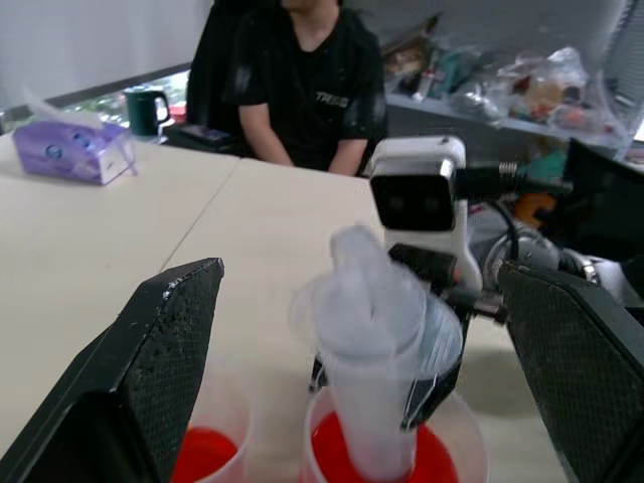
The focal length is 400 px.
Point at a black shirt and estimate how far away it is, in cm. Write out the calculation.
Position in the image: (302, 82)
Endpoints: (227, 87), (382, 90)
Span in pixels = √((382 - 227)² + (90 - 87)²) = 155 px
Real span ≈ 41.9 cm
Distance = focal length · real span / span in pixels = 400 · 41.9 / 155 = 108.1 cm
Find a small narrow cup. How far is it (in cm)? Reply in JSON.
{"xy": [207, 443], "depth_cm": 25.2}
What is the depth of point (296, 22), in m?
1.000
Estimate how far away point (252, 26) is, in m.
1.012
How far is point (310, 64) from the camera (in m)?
1.029
